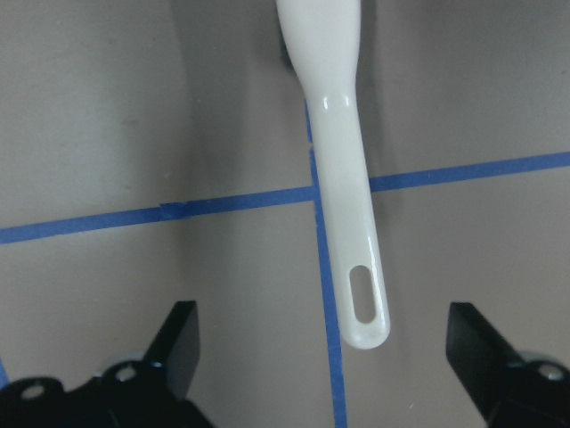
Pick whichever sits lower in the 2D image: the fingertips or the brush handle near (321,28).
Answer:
In the 2D image, the fingertips appear lower than the brush handle near (321,28).
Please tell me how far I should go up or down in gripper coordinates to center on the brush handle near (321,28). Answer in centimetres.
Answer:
Move the gripper 11.2 cm up.
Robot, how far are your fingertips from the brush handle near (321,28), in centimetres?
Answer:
Around 12.1 cm to the brush handle near (321,28).
